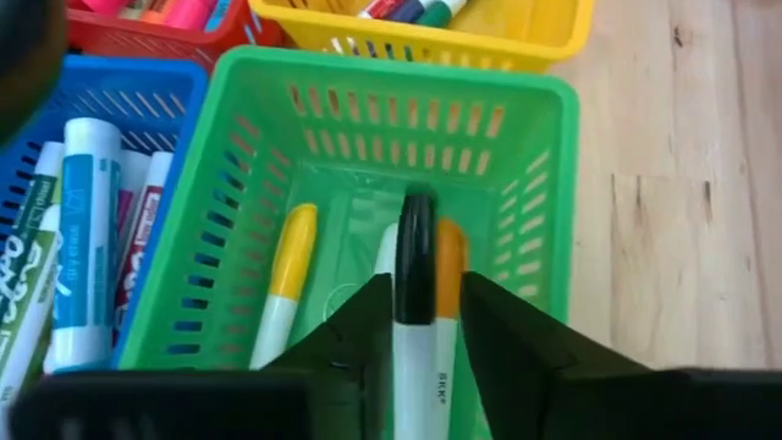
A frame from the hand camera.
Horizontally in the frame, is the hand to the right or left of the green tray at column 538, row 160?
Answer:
left
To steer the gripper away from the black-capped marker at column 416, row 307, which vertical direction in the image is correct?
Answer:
up
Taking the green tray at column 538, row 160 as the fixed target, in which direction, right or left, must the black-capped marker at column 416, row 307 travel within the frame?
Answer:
right
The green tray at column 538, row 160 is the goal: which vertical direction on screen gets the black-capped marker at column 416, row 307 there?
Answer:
up
